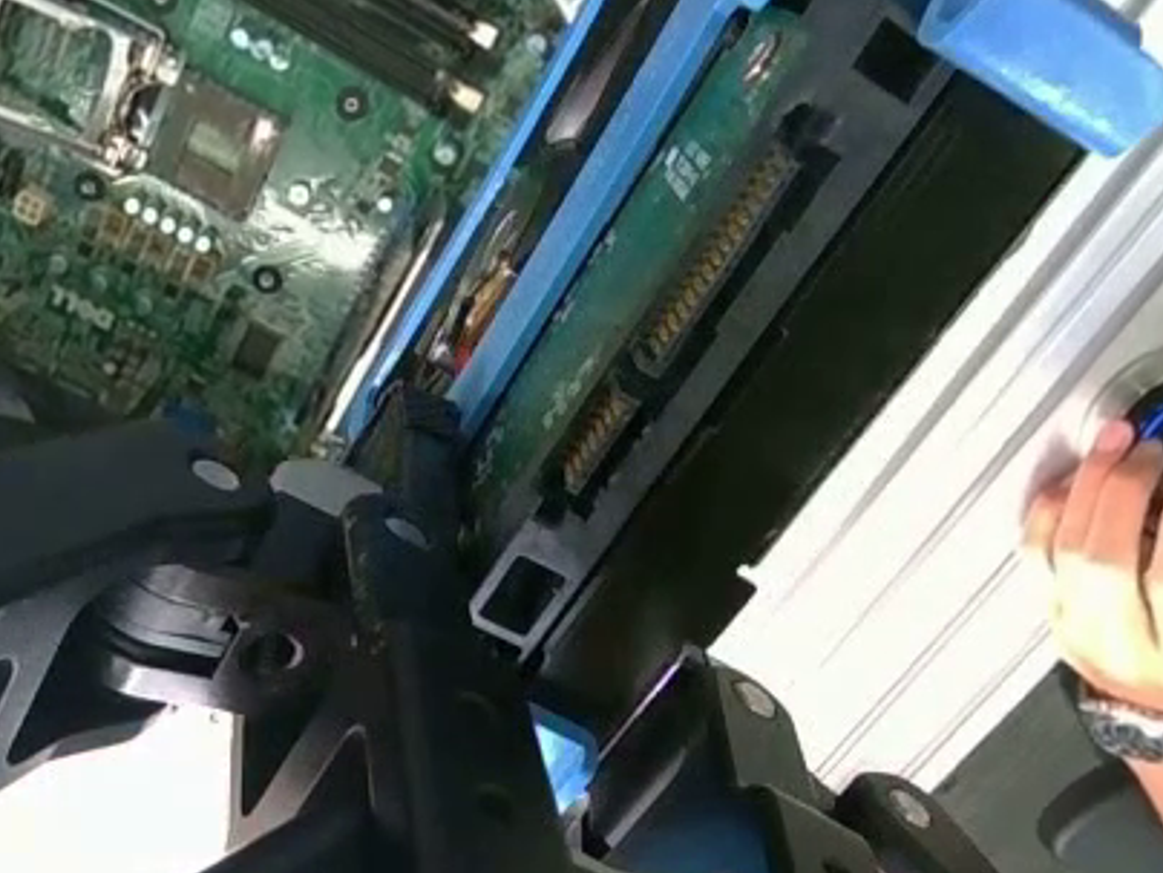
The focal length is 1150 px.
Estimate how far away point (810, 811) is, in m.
0.102
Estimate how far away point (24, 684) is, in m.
0.095
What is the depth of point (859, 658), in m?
0.558
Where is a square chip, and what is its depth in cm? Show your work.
Position in the image: (214, 145)
Opposite edges: (161, 119), (267, 172)
Size in pixels = √((267 - 161)² + (172 - 119)²) = 119 px
Actual size ≈ 4.2 cm
Depth = focal length · actual size / size in pixels = 1150 · 4.2 / 119 = 40.6 cm
